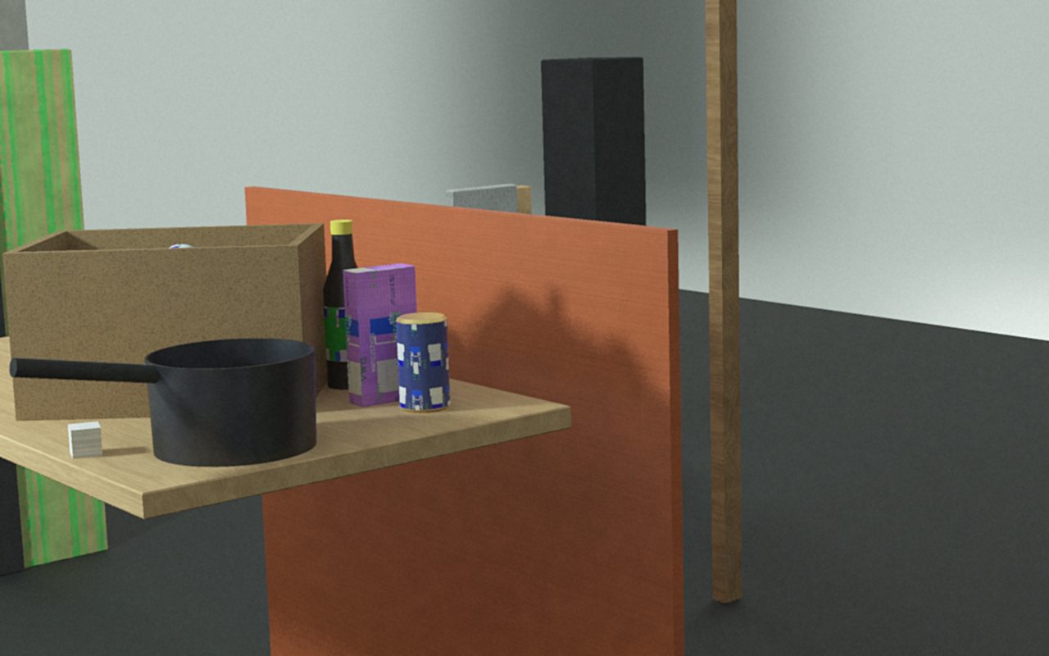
measured depth of the box at pixel (375, 329) (feet): 7.5
range to the surface at (392, 581) (feet): 9.8
the surface at (267, 336) range from camera (feet): 7.4
straight-line distance the can at pixel (423, 362) to the block at pixel (85, 439) (feet): 1.4
greater camera distance (the surface at (607, 539), the pot at pixel (214, 399)): surface at (607, 539)
the block at pixel (85, 439) depth (from camera) (feet): 6.8
the surface at (154, 445) distance from lens (feet): 6.7
the can at pixel (423, 362) depth (from camera) (feet): 7.3
